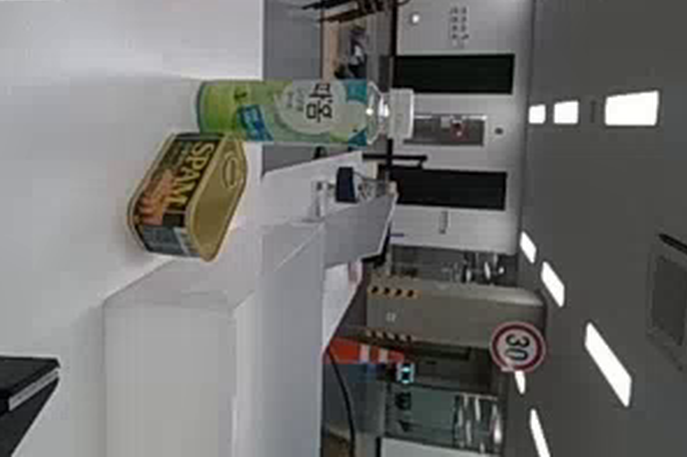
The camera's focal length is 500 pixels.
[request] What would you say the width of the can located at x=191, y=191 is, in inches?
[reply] About 2.8 in
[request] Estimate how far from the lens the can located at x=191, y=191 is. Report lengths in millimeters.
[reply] About 341 mm
